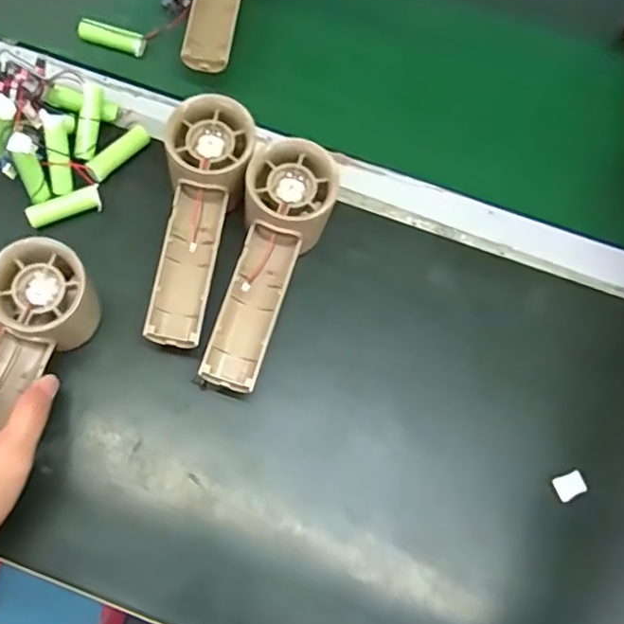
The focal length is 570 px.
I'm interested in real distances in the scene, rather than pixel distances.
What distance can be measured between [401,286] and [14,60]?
301 mm

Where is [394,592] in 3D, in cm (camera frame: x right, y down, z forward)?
(4.8, 16.8, 33.7)

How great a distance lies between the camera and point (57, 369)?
1.085 ft

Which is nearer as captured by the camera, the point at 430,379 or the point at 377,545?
the point at 377,545

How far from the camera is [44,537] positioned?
0.314m

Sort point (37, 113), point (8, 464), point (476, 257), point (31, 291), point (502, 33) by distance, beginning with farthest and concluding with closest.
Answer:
point (502, 33) → point (476, 257) → point (37, 113) → point (31, 291) → point (8, 464)

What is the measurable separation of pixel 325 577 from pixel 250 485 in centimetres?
7.0

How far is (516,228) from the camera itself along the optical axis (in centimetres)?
44.2

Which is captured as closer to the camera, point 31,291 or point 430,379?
point 31,291

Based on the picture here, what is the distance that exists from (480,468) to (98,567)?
249 mm

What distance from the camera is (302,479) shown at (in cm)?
35.1

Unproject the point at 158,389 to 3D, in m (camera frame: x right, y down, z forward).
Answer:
(-0.099, 0.051, 0.352)

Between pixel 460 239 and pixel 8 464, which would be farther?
pixel 460 239

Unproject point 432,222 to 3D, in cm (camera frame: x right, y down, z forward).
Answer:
(8.3, -6.1, 43.5)

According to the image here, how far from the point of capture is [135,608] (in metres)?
0.323

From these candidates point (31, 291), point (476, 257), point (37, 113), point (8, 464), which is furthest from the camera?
point (476, 257)

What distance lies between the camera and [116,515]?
32.5 centimetres

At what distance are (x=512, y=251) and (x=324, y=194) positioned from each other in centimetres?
15.1

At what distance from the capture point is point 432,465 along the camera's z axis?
37.0 centimetres

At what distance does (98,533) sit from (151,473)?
1.89 inches

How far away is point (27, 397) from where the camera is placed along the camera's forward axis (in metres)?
0.298

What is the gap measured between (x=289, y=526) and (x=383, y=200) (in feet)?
0.779

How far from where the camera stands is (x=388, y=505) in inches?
13.90
